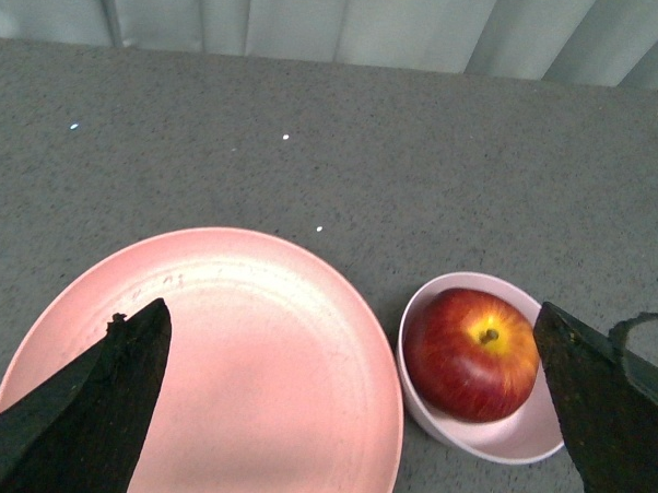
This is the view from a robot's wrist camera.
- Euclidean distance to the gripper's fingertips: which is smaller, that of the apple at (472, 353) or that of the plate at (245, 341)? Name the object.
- The apple.
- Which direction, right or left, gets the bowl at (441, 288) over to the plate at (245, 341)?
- Left.
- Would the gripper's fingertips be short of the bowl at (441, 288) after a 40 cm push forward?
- No.
